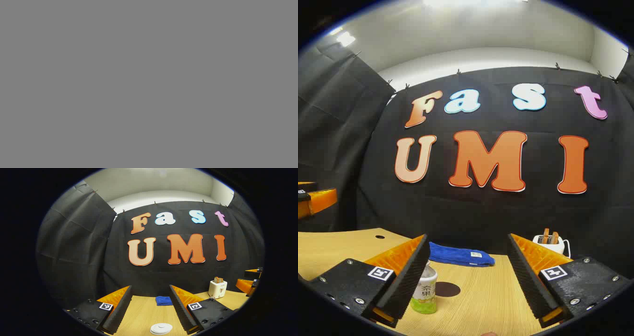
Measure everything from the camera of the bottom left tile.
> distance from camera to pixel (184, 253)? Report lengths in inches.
26.1 inches
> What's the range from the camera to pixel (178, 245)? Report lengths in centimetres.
70.2 centimetres
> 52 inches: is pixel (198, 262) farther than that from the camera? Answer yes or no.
no
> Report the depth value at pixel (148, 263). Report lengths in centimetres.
75.0 centimetres
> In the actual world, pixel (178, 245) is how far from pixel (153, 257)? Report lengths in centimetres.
27.4 centimetres
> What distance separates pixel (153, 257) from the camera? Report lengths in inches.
29.5 inches
